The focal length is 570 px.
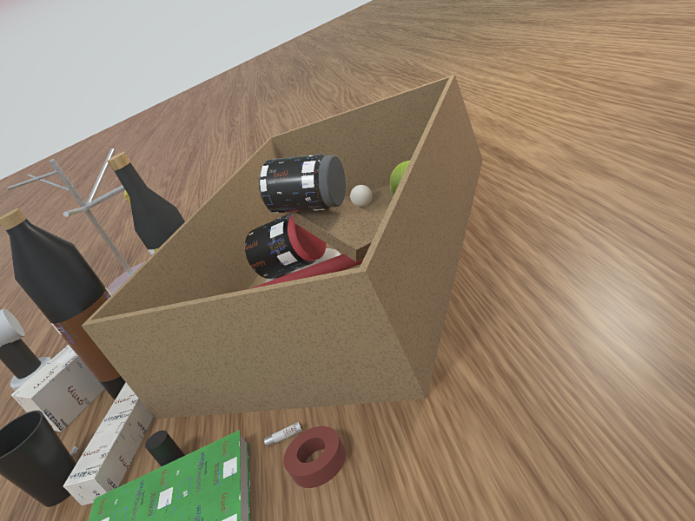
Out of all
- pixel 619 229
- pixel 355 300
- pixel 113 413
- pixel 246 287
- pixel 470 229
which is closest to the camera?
pixel 355 300

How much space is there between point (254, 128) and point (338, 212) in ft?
4.83

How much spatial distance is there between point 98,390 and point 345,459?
1.689 feet

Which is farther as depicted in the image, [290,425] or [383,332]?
[290,425]

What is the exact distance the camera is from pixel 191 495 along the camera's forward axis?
592 mm

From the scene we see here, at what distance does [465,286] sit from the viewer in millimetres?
747

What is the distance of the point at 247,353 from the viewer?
64.6 cm

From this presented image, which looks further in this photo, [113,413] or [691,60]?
[691,60]

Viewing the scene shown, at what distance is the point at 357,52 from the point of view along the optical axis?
278.3 centimetres

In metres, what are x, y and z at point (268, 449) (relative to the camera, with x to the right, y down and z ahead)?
(-0.089, 0.212, 0.637)

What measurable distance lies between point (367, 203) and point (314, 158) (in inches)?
11.68

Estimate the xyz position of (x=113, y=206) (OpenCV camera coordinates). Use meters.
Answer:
(-0.861, -0.200, 2.083)

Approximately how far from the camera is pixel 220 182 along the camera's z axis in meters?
1.73

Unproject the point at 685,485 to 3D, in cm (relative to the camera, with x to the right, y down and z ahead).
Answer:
(25.0, 16.7, 41.8)

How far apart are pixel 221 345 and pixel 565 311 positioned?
1.273ft

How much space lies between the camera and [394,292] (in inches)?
22.82

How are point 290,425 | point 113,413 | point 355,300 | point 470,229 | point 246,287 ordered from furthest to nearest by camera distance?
point 246,287
point 470,229
point 113,413
point 290,425
point 355,300

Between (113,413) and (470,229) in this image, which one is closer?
(113,413)

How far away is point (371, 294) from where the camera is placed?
542 millimetres

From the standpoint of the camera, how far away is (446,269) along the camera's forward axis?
29.47 inches

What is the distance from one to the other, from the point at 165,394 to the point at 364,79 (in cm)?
168.9

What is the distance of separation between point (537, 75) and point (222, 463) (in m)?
1.16

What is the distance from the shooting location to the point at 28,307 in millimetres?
1456
